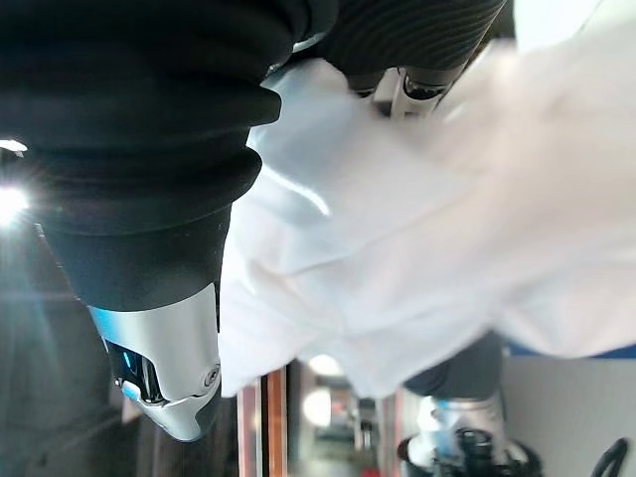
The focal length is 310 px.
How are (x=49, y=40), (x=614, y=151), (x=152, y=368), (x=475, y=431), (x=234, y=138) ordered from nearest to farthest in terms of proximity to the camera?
(x=49, y=40) < (x=234, y=138) < (x=152, y=368) < (x=614, y=151) < (x=475, y=431)

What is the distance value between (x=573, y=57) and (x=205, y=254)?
0.676 ft

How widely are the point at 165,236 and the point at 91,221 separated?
1.4cm

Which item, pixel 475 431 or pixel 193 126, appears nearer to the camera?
pixel 193 126

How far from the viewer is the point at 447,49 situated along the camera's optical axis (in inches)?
3.48

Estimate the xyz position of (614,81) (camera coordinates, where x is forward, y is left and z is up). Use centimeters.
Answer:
(14.3, -14.7, 8.0)

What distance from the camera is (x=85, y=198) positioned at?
0.170ft

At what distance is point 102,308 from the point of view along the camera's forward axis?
7.6cm

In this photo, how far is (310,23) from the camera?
68 millimetres

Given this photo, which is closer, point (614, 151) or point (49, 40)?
point (49, 40)

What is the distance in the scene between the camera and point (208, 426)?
106 mm

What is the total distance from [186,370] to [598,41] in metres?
0.230

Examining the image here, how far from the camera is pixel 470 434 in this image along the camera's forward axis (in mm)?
297

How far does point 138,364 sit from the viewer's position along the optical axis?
8.8cm

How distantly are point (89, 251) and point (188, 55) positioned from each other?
0.044 meters

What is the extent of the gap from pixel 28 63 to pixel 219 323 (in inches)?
2.94

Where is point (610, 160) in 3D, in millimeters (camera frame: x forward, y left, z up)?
(135, -135, 40)

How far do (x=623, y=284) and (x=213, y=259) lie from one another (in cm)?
19.6

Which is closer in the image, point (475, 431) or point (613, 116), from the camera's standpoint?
point (613, 116)

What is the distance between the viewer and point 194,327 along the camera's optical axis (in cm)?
8.9

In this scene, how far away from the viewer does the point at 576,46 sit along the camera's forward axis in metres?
0.156

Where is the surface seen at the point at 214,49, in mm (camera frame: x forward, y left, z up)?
(49, 14, 32)

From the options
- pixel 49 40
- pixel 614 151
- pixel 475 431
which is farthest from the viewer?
pixel 475 431
